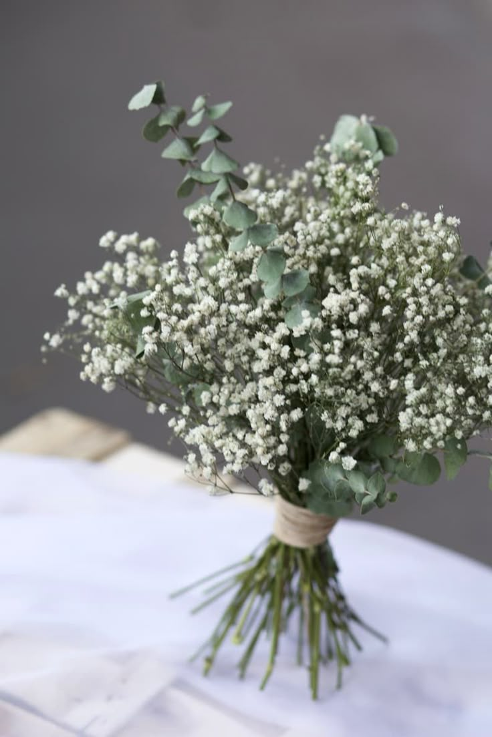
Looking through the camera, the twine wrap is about 0.992 m away.
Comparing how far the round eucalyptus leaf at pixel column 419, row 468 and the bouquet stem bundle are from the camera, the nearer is the round eucalyptus leaf.
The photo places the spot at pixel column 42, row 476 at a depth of 1.220 m.
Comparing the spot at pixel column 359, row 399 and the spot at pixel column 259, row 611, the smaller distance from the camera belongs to the spot at pixel column 359, row 399.
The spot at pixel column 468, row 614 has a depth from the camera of 1.096 m.
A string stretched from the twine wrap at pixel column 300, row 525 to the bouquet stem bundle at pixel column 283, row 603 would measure 0.078 m.
